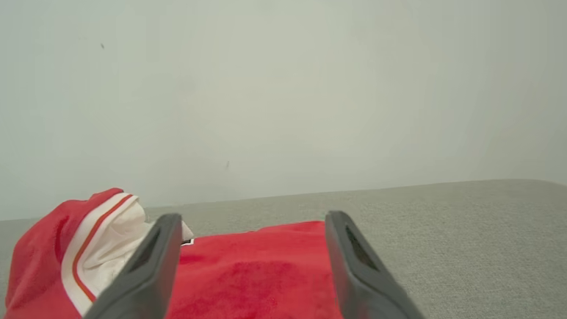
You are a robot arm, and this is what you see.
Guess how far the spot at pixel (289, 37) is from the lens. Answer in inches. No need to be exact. Around 25 in.
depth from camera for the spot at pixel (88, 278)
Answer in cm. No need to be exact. The spot at pixel (88, 278) sits about 25 cm away.
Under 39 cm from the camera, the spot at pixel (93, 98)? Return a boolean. false
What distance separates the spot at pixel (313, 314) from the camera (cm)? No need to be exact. 23 cm, roughly.
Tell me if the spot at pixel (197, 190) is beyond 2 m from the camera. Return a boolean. false
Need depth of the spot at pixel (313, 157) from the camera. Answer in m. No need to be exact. About 0.69 m from the camera.
